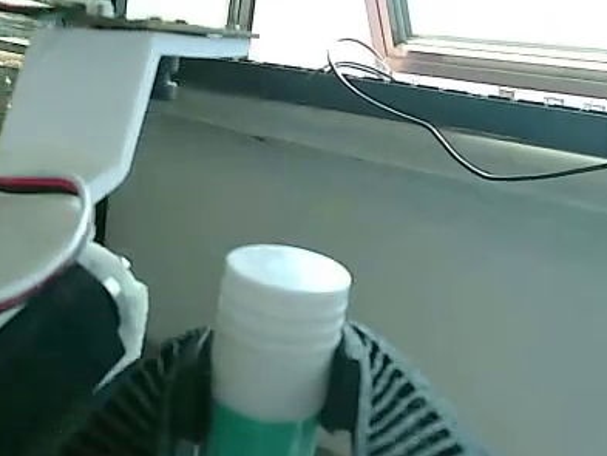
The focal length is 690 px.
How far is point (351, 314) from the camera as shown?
0.532 m

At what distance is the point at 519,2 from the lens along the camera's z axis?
2.909 feet

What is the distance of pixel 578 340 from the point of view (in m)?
0.423

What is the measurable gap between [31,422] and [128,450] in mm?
39

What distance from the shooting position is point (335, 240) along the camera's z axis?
1.757 feet

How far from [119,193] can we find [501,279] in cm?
41.7

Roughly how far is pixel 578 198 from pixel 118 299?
32.2 centimetres

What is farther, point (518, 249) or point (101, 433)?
point (518, 249)

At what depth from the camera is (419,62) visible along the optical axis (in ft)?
3.274

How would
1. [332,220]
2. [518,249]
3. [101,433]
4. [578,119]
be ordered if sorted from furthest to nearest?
1. [332,220]
2. [518,249]
3. [578,119]
4. [101,433]

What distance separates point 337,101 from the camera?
489 millimetres

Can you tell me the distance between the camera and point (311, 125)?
51.3 centimetres

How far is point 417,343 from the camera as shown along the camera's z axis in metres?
0.497

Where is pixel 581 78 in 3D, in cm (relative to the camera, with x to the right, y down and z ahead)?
(34.0, -18.3, 85.0)

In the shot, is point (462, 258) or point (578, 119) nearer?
point (578, 119)

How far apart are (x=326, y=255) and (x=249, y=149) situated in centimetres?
11.6

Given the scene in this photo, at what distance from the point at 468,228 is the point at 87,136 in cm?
35.3

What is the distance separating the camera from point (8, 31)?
670 mm

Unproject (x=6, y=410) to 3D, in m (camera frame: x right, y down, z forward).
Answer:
(-0.050, 0.030, 0.117)

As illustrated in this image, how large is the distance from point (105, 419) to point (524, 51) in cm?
90.2

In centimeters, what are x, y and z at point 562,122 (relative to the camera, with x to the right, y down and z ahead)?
(14.9, -6.0, 40.0)

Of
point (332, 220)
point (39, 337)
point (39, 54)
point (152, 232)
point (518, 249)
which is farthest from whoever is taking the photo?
point (152, 232)

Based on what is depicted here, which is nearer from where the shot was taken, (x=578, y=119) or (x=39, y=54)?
(x=39, y=54)
